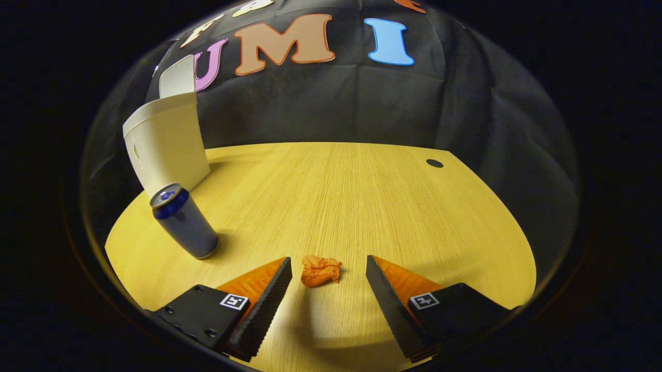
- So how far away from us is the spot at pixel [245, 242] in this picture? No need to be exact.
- about 8 inches
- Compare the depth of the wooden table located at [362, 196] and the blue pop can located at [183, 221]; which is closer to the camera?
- the blue pop can
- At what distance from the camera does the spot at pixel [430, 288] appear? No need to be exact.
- about 3 inches
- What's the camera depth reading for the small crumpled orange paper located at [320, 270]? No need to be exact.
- about 6 inches
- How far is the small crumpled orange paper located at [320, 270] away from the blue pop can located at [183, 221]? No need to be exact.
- about 6 inches
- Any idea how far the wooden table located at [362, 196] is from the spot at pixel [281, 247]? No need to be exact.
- about 7 inches
